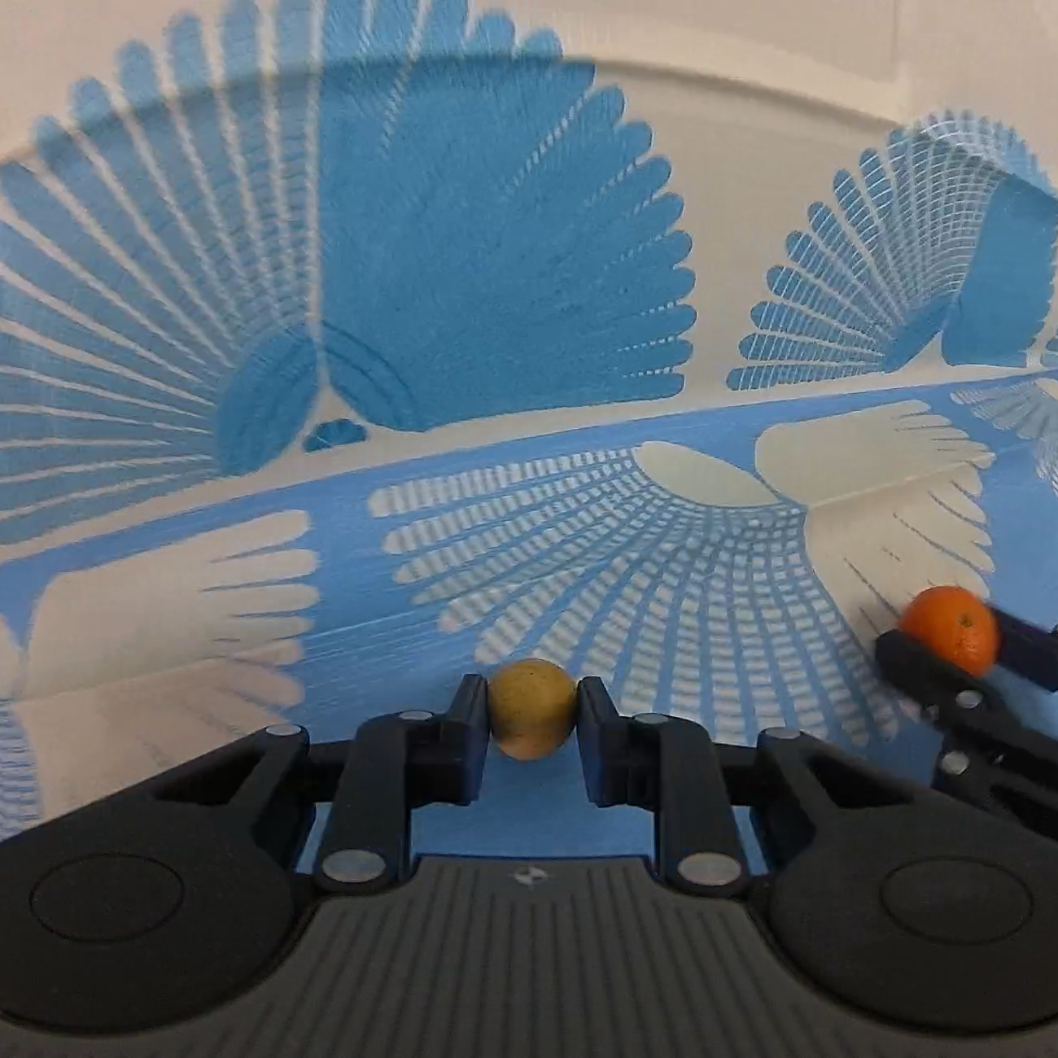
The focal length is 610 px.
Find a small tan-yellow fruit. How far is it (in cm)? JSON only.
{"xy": [532, 696], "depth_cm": 13.4}
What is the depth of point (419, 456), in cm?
21.3
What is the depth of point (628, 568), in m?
0.205
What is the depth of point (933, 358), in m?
0.269
